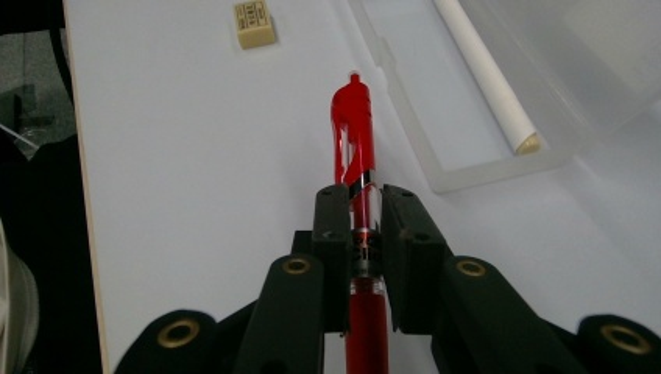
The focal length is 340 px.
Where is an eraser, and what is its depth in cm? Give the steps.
Location: (256, 33)
Edges: (237, 27), (271, 20)
Apparent size = sqrt((271 - 237)^2 + (27 - 20)^2) = 35 px
Physical size ≈ 2.2 cm
Depth = focal length * physical size / apparent size = 340 * 2.2 / 35 = 21.4 cm
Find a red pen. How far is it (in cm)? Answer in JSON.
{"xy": [365, 342], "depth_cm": 8.4}
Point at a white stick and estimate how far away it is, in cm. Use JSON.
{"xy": [516, 127], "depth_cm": 16.4}
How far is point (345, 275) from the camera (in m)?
0.072
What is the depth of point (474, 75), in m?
0.193
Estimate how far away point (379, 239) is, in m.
0.092
